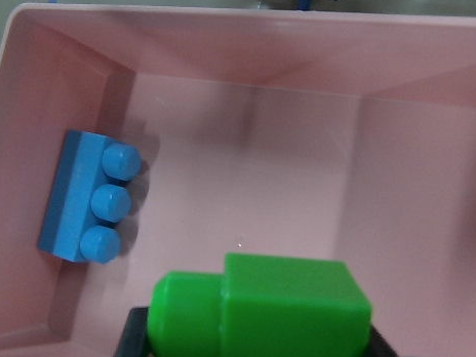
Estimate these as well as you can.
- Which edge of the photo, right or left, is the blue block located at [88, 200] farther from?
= right
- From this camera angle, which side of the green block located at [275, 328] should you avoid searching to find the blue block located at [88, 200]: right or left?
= right
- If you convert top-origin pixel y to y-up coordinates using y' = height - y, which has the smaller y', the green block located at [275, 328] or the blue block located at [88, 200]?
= the green block
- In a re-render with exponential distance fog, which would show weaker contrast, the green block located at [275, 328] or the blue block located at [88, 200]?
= the blue block
